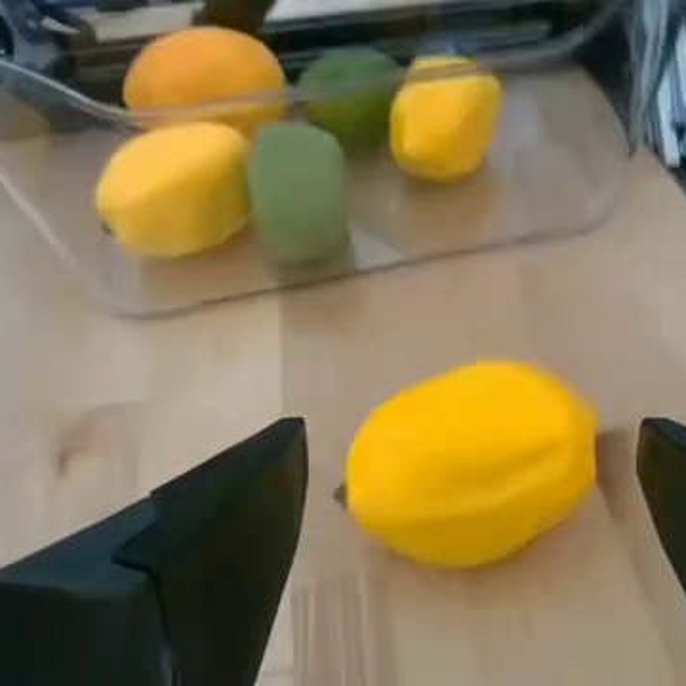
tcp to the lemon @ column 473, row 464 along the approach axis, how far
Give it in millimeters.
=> 37 millimeters ahead.
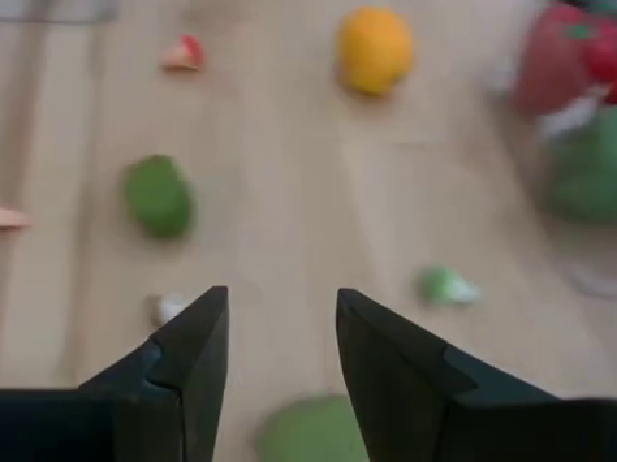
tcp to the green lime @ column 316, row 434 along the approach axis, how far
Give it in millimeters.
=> 59 millimeters ahead.
